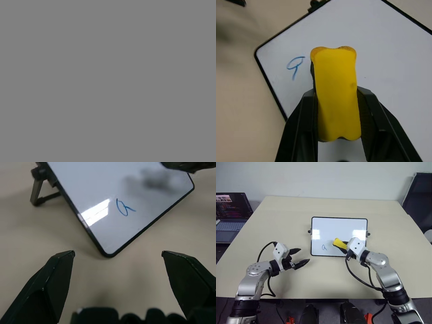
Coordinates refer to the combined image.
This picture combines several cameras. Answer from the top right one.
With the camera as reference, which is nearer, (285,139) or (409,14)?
(285,139)

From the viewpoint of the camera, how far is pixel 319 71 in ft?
0.30

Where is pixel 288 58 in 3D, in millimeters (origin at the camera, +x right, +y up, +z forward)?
(-50, 31, 192)

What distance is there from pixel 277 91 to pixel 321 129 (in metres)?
0.11

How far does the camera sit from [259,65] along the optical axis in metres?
0.20

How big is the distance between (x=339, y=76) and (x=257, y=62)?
6.03 inches

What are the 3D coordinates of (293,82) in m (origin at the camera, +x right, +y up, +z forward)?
(-0.040, -0.002, 0.181)

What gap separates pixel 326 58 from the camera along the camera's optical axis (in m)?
0.09

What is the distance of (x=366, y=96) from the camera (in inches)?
3.18

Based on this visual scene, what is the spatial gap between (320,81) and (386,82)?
106mm

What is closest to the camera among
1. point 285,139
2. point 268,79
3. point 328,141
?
point 285,139

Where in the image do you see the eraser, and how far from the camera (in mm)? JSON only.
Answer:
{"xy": [336, 97], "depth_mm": 88}

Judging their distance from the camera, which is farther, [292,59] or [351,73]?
[292,59]

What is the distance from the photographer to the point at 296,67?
18.6 cm

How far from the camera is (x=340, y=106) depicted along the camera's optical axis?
0.09 meters

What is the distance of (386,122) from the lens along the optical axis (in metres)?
0.07

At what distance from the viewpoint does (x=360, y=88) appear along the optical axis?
0.311 feet
